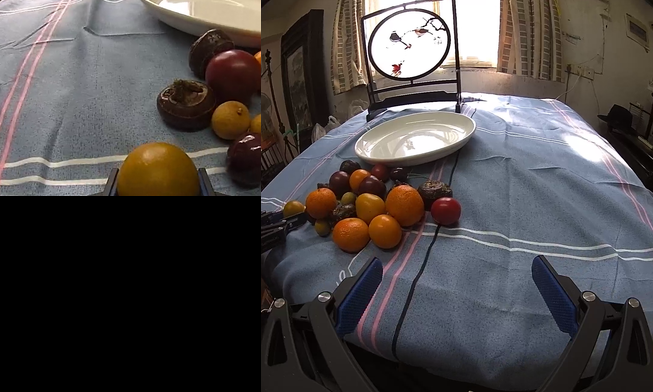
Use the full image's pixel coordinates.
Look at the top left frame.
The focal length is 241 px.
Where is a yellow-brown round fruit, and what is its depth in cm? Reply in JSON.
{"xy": [158, 184], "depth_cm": 9.1}
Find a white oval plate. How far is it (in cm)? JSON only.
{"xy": [231, 5], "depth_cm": 32.4}
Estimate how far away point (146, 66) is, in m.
0.21
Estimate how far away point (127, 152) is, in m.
0.14
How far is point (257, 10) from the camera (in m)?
0.32
